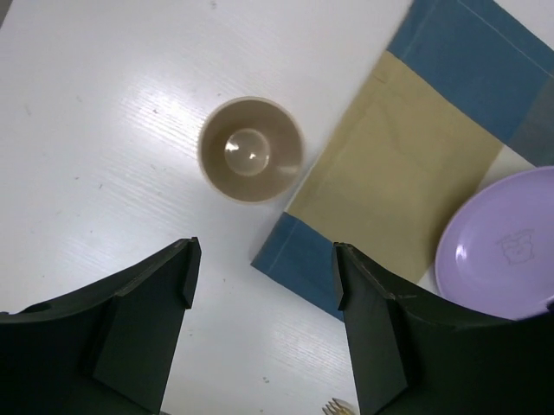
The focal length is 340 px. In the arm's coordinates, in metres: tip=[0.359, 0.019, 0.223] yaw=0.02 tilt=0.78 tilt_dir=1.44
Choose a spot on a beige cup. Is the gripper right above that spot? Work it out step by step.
Beige cup: pixel (251, 151)
Where the gripper would land: (243, 203)
Gap right in the picture ≈ 0.008 m
Gap up in the picture ≈ 0.053 m
Picture right, in the arm's axes = (cos(yaw), sin(yaw)) = (cos(0.02), sin(0.02)) = (1.000, 0.020)
Picture up, in the arm's axes = (-sin(yaw), cos(yaw)) = (-0.020, 1.000)
Move = gap right × picture right + gap up × picture up = 0.008 × (1.000, 0.020) + 0.053 × (-0.020, 1.000) = (0.007, 0.053) m
Target = tip + move = (0.359, 0.019) + (0.007, 0.053) = (0.366, 0.072) m
Length of the move = √(0.007² + 0.053²) = 0.053 m
Lined up (within 0.02 m)? 0.053 ≥ 0.02, so no
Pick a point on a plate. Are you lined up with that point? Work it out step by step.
Plate: pixel (495, 252)
Where the gripper would land: (243, 203)
Gap right in the picture ≈ 0.294 m
Gap up in the picture ≈ -0.061 m
Picture right, in the arm's axes = (cos(yaw), sin(yaw)) = (cos(0.02), sin(0.02)) = (1.000, 0.020)
Picture up, in the arm's axes = (-sin(yaw), cos(yaw)) = (-0.020, 1.000)
Move = gap right × picture right + gap up × picture up = 0.294 × (1.000, 0.020) + (-0.061) × (-0.020, 1.000) = (0.295, -0.055) m
Target = tip + move = (0.359, 0.019) + (0.295, -0.055) = (0.654, -0.036) m
Length of the move = √(0.295² + (-0.055)²) = 0.300 m
Lined up (within 0.02 m)? 0.300 ≥ 0.02, so no
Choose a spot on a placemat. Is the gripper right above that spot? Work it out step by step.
Placemat: pixel (451, 112)
Where the gripper would land: (243, 203)
Gap right in the picture ≈ 0.223 m
Gap up in the picture ≈ 0.097 m
Picture right, in the arm's axes = (cos(yaw), sin(yaw)) = (cos(0.02), sin(0.02)) = (1.000, 0.020)
Picture up, in the arm's axes = (-sin(yaw), cos(yaw)) = (-0.020, 1.000)
Move = gap right × picture right + gap up × picture up = 0.223 × (1.000, 0.020) + 0.097 × (-0.020, 1.000) = (0.221, 0.101) m
Target = tip + move = (0.359, 0.019) + (0.221, 0.101) = (0.580, 0.120) m
Length of the move = √(0.221² + 0.101²) = 0.243 m
Lined up (within 0.02 m)? 0.243 ≥ 0.02, so no
